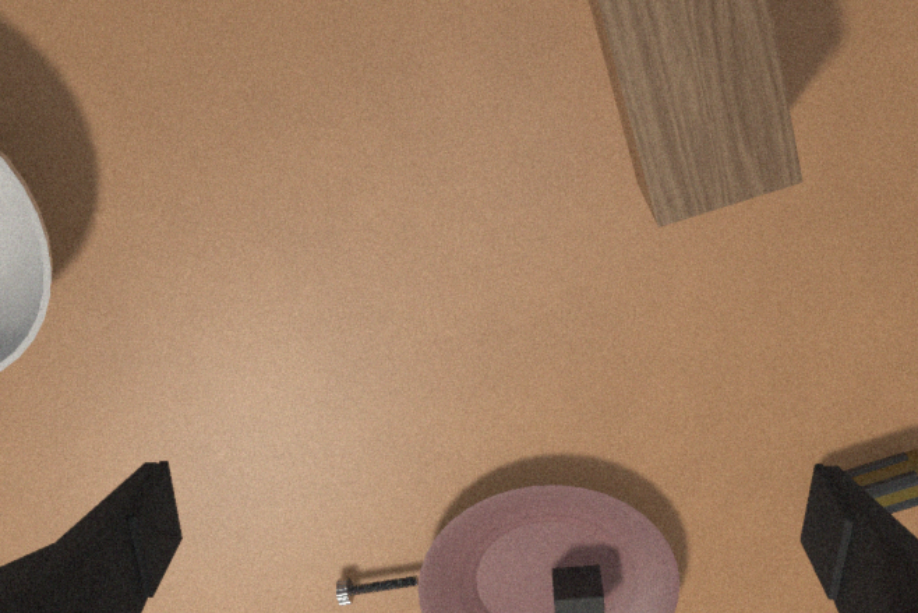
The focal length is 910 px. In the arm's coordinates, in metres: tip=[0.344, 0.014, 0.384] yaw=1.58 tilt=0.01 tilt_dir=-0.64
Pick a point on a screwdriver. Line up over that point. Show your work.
Screwdriver: at (917, 475)
Going straight down, the gripper lands at: (499, 114)
Gap right in the image ≈ 0.205 m
Gap up in the image ≈ -0.166 m
Image right, in the arm's axes = (cos(yaw), sin(yaw)) = (cos(1.58), sin(1.58)) = (-0.009, 1.000)
Image up, in the arm's axes = (-sin(yaw), cos(yaw)) = (-1.000, -0.009)
Move = gap right × image right + gap up × image up = 0.205 × (-0.009, 1.000) + (-0.166) × (-1.000, -0.009) = (0.164, 0.206) m
New position = tip + move = (0.344, 0.014) + (0.164, 0.206) = (0.508, 0.220) m
Length of the move = √(0.164² + 0.206²) = 0.263 m
Already lined up (within 0.02 m)? 0.263 ≥ 0.02, so no
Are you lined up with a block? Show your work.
Block: at (699, 101)
Going straight down, the gripper lands at: (499, 114)
Gap right in the image ≈ 0.072 m
Gap up in the image ≈ 0.017 m
Image right, in the arm's axes = (cos(yaw), sin(yaw)) = (cos(1.58), sin(1.58)) = (-0.009, 1.000)
Image up, in the arm's axes = (-sin(yaw), cos(yaw)) = (-1.000, -0.009)
Move = gap right × image right + gap up × image up = 0.072 × (-0.009, 1.000) + 0.017 × (-1.000, -0.009) = (-0.018, 0.072) m
New position = tip + move = (0.344, 0.014) + (-0.018, 0.072) = (0.326, 0.086) m
Length of the move = √((-0.018)² + 0.072²) = 0.074 m
Lined up (within 0.02 m)? 0.074 ≥ 0.02, so no
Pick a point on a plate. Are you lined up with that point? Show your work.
Plate: at (516, 556)
Going straight down, the gripper lands at: (499, 114)
Gap right in the image ≈ 0.011 m
Gap up in the image ≈ -0.234 m
Image right, in the arm's axes = (cos(yaw), sin(yaw)) = (cos(1.58), sin(1.58)) = (-0.009, 1.000)
Image up, in the arm's axes = (-sin(yaw), cos(yaw)) = (-1.000, -0.009)
Move = gap right × image right + gap up × image up = 0.011 × (-0.009, 1.000) + (-0.234) × (-1.000, -0.009) = (0.234, 0.013) m
New position = tip + move = (0.344, 0.014) + (0.234, 0.013) = (0.578, 0.027) m
Length of the move = √(0.234² + 0.013²) = 0.234 m
Lined up (within 0.02 m)? 0.234 ≥ 0.02, so no
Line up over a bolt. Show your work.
Bolt: at (352, 589)
Going straight down, the gripper lands at: (499, 114)
Gap right in the image ≈ -0.078 m
Gap up in the image ≈ -0.254 m
Image right, in the arm's axes = (cos(yaw), sin(yaw)) = (cos(1.58), sin(1.58)) = (-0.009, 1.000)
Image up, in the arm's axes = (-sin(yaw), cos(yaw)) = (-1.000, -0.009)
Move = gap right × image right + gap up × image up = -0.078 × (-0.009, 1.000) + (-0.254) × (-1.000, -0.009) = (0.255, -0.076) m
New position = tip + move = (0.344, 0.014) + (0.255, -0.076) = (0.599, -0.062) m
Length of the move = √(0.255² + (-0.076)²) = 0.266 m
Already lined up (within 0.02 m)? 0.266 ≥ 0.02, so no
